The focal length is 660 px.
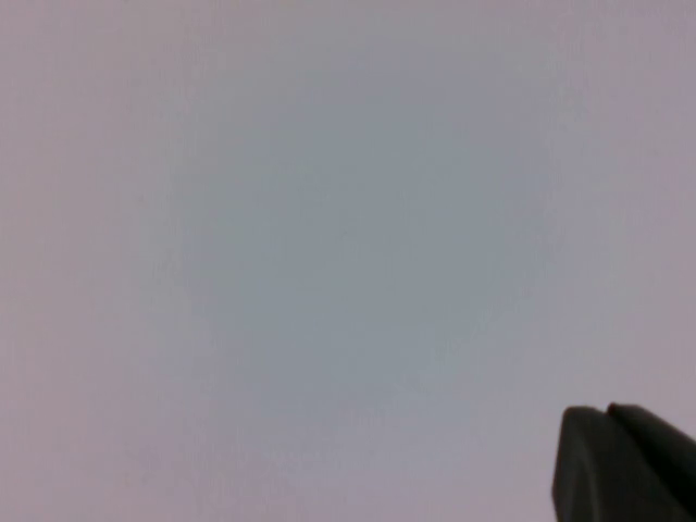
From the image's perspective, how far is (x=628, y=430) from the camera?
103 mm

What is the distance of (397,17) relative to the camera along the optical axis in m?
0.37

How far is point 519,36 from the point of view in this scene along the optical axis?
370mm

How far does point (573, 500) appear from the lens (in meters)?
0.11

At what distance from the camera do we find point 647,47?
369mm

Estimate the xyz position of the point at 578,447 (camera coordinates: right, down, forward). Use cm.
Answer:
(3.7, 2.7, 10.6)

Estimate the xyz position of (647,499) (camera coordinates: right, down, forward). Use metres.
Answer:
(0.038, 0.028, 0.084)

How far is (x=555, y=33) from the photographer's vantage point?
1.212ft

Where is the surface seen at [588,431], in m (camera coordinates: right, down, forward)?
(0.038, 0.024, 0.104)

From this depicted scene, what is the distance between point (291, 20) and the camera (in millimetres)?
371

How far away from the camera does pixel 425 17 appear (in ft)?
1.21

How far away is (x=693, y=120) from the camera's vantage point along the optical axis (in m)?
0.37
